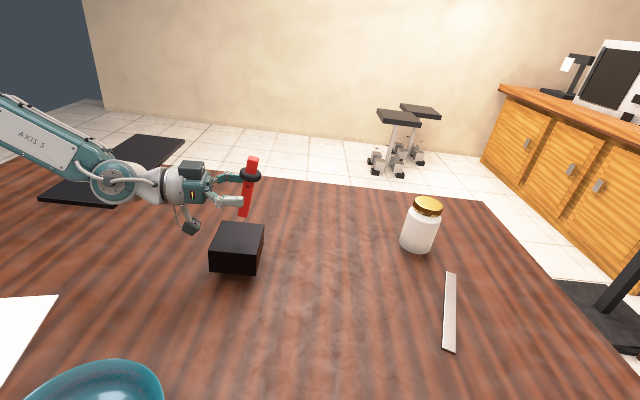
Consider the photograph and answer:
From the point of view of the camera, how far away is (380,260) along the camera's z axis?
0.74m

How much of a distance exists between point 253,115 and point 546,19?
10.852ft

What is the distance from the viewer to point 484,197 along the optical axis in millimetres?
3000

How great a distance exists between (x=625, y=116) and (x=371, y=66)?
7.302 ft

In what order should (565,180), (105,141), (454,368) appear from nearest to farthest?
(454,368)
(565,180)
(105,141)

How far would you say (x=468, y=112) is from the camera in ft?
12.22

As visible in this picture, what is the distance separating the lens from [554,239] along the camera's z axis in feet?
8.18

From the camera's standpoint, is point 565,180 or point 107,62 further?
point 107,62

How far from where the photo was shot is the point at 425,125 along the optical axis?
3.80 m

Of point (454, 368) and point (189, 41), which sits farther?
point (189, 41)

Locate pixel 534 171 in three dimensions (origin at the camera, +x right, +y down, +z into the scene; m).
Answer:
(1.996, -0.265, 2.897)

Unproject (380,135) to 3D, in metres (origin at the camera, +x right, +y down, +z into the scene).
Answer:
(0.751, -0.800, 3.864)

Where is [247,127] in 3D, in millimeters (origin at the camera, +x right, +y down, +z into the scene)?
(-886, -886, 3806)

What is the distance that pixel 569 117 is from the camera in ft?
8.26

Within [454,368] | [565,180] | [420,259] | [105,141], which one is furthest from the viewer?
[105,141]

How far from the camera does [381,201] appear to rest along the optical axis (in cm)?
98.9

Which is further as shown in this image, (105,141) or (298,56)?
(298,56)

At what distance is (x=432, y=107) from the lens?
369.3 centimetres

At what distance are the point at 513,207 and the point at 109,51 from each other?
443.9 centimetres

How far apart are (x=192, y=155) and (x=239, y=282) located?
8.610 feet

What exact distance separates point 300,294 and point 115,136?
10.793 feet

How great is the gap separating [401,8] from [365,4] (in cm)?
37.3

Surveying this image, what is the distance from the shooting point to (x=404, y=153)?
3439 millimetres
